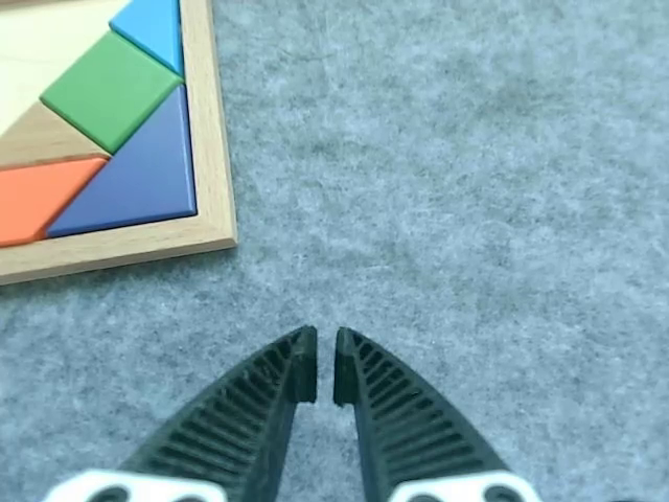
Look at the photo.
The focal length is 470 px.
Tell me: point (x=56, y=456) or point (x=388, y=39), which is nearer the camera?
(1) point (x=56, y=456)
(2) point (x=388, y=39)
(1) point (x=56, y=456)
